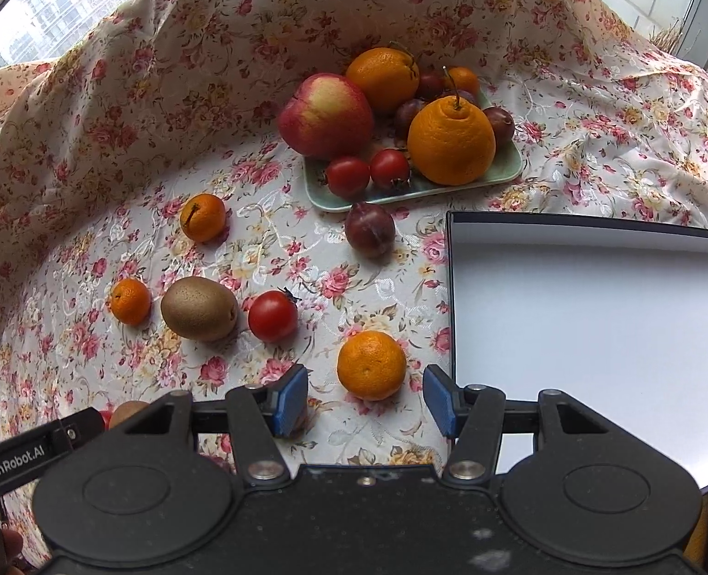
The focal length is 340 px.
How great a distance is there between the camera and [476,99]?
28.3cm

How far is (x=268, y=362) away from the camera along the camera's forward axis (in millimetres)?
238

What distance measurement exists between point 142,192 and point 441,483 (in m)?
0.402

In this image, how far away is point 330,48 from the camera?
266 millimetres

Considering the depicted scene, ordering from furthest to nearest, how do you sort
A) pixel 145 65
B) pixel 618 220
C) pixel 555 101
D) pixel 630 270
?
1. pixel 555 101
2. pixel 145 65
3. pixel 630 270
4. pixel 618 220

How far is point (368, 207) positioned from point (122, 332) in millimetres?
250

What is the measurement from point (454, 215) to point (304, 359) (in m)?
0.140

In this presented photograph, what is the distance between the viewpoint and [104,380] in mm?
254

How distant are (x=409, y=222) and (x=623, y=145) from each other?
254mm

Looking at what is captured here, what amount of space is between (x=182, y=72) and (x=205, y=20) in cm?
5.5

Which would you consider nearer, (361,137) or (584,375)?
(584,375)

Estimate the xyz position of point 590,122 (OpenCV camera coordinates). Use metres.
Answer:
(0.250, -0.176, 0.269)

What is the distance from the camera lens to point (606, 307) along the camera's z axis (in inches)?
8.15

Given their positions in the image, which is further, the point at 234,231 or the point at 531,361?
the point at 234,231

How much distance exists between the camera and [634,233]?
0.195 metres

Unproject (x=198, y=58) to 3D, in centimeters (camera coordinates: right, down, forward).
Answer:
(-14.6, -21.1, 24.1)

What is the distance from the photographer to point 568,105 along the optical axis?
28.4cm

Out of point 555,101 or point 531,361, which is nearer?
point 531,361

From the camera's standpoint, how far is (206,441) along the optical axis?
0.223 meters

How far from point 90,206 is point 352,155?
34.8cm

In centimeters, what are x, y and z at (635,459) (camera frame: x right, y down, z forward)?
(5.7, 3.5, 4.5)

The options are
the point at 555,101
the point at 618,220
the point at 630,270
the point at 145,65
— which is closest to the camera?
the point at 618,220

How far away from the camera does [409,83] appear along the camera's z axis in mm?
256
